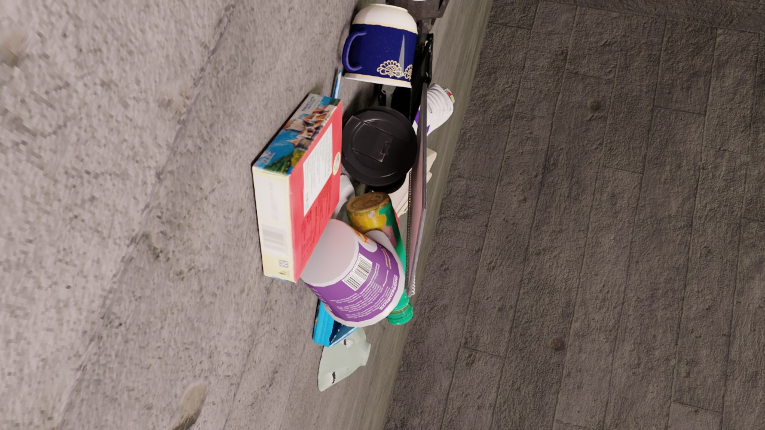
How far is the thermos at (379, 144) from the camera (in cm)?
81.4
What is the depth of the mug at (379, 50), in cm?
66.7
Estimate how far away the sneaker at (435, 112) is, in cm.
102.6
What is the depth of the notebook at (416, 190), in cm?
75.0
